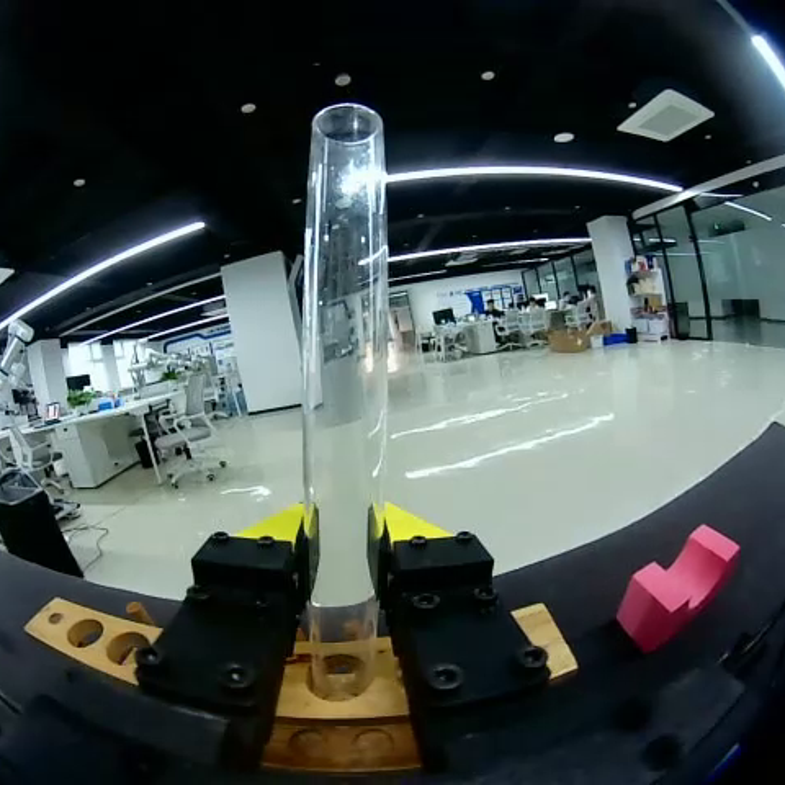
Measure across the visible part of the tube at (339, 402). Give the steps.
Physical span ≈ 2.1 cm
Endpoints: (303, 402), (386, 402)
Apparent span = 386 - 303 = 83 px
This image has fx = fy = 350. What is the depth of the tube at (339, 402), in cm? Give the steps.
Distance = focal length × physical span / apparent span = 350 × 2.1 / 83 = 8.9 cm
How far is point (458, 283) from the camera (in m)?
5.23
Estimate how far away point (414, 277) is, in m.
5.11
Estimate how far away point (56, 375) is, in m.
4.58
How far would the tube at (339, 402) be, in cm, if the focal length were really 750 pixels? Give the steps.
Distance = focal length × physical span / apparent span = 750 × 2.1 / 83 = 19.0 cm
